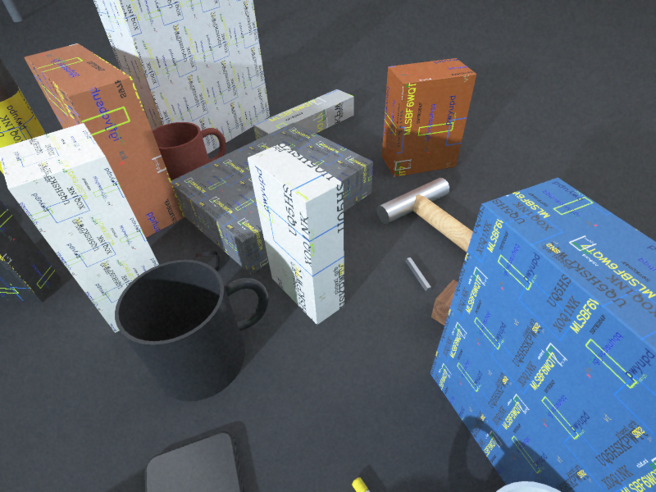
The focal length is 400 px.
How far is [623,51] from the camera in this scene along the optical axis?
950 millimetres

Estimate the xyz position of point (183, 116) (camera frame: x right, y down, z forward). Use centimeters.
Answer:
(-22.5, -20.0, 61.4)

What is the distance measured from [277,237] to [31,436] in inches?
11.13

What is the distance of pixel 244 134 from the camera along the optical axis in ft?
2.38

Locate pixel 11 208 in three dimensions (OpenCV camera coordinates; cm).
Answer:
(-47.4, -5.6, 59.3)

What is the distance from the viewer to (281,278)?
1.465 ft

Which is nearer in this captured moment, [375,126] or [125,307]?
[125,307]

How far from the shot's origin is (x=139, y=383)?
387 millimetres

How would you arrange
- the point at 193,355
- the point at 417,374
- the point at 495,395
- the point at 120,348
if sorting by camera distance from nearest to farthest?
1. the point at 495,395
2. the point at 193,355
3. the point at 417,374
4. the point at 120,348

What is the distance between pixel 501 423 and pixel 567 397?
86 millimetres

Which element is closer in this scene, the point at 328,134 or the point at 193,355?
the point at 193,355

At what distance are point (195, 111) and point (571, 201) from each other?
22.16 inches

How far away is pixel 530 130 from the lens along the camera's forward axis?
0.70m

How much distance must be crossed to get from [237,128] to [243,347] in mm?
455

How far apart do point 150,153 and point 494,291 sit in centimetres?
42.0

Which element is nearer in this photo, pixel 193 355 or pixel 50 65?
pixel 193 355

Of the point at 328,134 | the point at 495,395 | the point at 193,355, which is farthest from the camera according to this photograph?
the point at 328,134

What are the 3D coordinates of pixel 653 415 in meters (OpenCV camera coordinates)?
(0.143, 0.074, 0.174)

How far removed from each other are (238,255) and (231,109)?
0.33 meters

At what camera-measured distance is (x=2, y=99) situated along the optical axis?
1.668 feet

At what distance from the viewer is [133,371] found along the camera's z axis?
0.40m

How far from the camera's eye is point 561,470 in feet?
0.80

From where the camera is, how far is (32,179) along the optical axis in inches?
11.83
